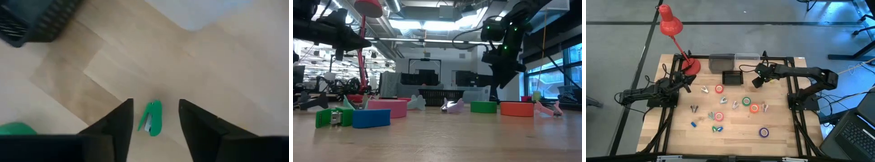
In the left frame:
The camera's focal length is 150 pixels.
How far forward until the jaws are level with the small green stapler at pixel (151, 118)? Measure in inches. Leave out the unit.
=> 1.9
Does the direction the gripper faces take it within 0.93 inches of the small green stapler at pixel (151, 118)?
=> no
